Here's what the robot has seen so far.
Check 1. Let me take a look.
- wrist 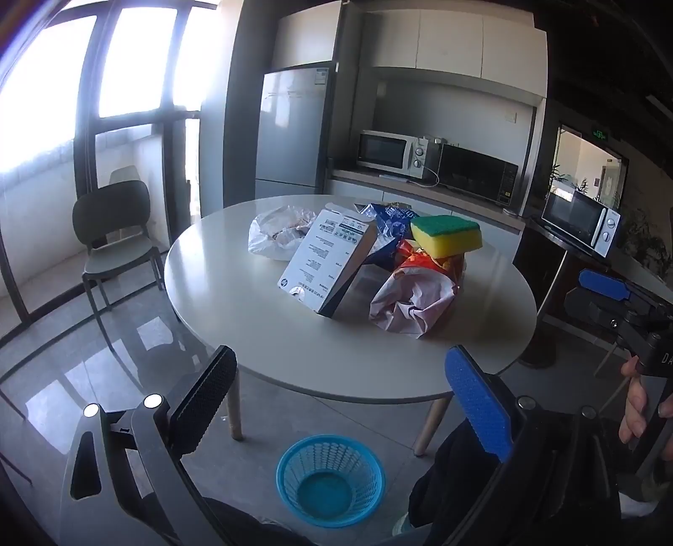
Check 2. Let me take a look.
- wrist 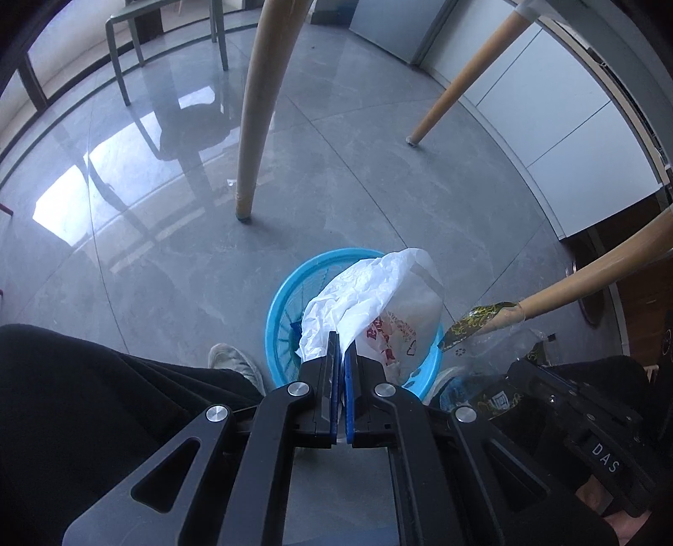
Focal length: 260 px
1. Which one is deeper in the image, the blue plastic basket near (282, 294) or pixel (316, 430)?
the blue plastic basket near (282, 294)
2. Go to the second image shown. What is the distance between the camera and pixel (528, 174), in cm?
88.0 centimeters
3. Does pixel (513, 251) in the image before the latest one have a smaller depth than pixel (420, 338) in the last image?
no
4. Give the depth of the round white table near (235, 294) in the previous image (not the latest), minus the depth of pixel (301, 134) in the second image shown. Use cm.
-38.5 centimeters
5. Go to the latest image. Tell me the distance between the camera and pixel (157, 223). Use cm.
53.4 centimeters
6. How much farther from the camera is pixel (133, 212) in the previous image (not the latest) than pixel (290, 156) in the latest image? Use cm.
33.8 centimeters
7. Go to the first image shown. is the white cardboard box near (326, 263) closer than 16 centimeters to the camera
no
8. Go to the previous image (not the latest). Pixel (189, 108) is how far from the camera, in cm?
140.7 centimeters
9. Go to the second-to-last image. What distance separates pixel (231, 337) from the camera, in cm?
24.6 centimeters
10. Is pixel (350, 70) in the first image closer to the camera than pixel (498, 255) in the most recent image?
no
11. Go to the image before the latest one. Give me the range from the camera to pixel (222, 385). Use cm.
8.8 centimeters
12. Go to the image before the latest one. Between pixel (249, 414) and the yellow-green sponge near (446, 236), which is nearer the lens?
the yellow-green sponge near (446, 236)
